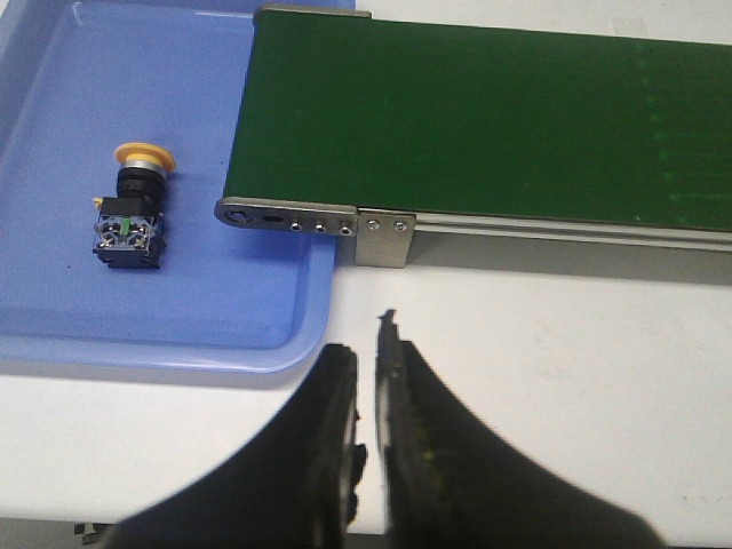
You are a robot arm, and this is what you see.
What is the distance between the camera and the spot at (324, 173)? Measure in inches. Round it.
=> Around 13 in
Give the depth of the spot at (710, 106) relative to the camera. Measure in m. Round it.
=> Around 0.36 m
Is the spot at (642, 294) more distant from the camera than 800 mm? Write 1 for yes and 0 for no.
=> 0
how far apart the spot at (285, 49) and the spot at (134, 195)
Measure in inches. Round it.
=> Around 5 in
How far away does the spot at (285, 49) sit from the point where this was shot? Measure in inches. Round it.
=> Around 14 in
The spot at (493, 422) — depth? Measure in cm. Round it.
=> Around 33 cm
